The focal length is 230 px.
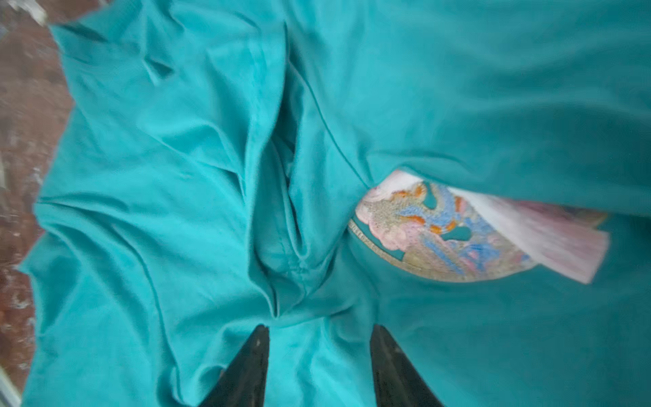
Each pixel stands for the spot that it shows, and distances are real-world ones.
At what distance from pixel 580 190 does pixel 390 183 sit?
81mm

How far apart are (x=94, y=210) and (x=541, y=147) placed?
0.26 metres

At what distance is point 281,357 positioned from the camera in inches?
5.16

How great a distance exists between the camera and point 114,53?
158mm

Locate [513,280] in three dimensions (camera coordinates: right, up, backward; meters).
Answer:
(0.093, -0.034, -0.109)

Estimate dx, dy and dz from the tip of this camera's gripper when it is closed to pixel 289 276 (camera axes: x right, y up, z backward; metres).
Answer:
(-0.015, 0.013, -0.030)

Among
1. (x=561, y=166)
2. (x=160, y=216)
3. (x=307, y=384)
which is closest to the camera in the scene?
(x=561, y=166)

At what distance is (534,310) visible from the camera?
10.6cm

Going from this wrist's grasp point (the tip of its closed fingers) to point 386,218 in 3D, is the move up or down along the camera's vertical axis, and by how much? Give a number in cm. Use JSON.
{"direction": "up", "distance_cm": 4.3}

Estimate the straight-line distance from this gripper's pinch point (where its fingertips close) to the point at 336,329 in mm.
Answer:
34

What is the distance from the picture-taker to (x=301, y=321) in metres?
0.12

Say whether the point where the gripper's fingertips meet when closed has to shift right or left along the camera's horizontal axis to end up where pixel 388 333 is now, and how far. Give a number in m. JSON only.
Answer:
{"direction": "right", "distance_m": 0.027}

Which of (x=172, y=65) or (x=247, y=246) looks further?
(x=172, y=65)

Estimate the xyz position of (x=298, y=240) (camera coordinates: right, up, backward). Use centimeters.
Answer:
(-1.1, -1.8, -11.9)

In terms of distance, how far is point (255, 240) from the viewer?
120 millimetres

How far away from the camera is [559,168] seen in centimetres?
10.3

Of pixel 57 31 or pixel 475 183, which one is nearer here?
pixel 475 183

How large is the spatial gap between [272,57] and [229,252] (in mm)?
102

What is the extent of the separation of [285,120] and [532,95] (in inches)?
4.73

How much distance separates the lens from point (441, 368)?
4.37 inches

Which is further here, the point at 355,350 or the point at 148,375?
the point at 148,375

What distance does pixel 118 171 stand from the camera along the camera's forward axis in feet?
0.52

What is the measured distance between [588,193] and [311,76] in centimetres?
13.7

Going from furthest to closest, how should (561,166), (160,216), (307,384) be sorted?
1. (160,216)
2. (307,384)
3. (561,166)

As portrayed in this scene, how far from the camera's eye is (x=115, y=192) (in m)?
0.16

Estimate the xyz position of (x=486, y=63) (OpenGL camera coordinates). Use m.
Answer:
(0.084, 0.066, -0.115)

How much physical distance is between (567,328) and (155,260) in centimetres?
22.1
